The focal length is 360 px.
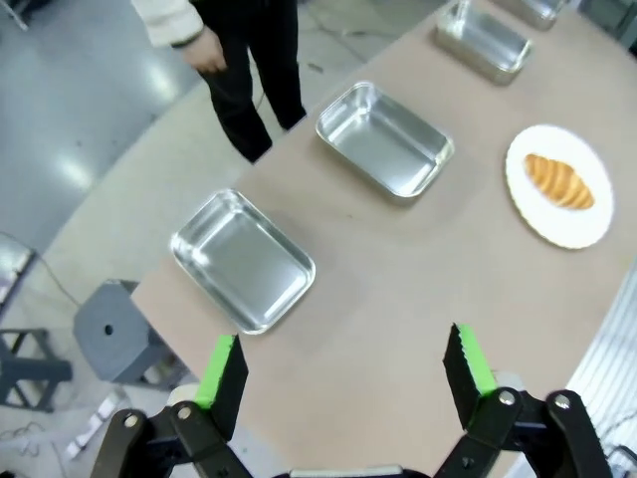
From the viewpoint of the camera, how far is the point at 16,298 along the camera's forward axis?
1.478 metres

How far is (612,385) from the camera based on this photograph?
524 millimetres

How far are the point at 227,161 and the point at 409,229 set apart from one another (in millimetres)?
1269

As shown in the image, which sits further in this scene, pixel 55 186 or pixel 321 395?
pixel 55 186

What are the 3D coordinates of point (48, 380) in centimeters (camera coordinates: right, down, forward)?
(-123.5, 62.4, 123.5)

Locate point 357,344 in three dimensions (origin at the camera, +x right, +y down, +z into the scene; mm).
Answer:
(53, 134, 472)

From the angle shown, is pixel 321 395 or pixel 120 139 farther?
pixel 120 139

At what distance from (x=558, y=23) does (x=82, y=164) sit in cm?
217.6

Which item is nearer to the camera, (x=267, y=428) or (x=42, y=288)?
(x=267, y=428)

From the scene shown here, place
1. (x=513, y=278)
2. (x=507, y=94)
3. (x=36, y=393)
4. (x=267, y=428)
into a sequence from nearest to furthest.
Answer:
(x=267, y=428)
(x=513, y=278)
(x=507, y=94)
(x=36, y=393)

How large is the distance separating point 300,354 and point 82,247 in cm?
157.7

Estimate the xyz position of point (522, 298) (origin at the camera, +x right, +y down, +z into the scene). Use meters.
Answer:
(0.301, 0.080, 0.472)

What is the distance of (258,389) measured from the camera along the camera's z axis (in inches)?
18.08

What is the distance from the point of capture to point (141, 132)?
66.58 inches

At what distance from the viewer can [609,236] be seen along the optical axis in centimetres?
48.5

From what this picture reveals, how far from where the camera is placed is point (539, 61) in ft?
1.935

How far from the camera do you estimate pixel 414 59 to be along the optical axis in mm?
598

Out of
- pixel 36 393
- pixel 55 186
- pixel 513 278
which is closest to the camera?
pixel 513 278

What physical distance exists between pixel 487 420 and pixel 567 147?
634 mm

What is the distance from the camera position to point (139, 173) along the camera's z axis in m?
1.623

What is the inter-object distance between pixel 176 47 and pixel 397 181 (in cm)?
56.0

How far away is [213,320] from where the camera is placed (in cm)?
48.9

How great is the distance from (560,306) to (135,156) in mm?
1849
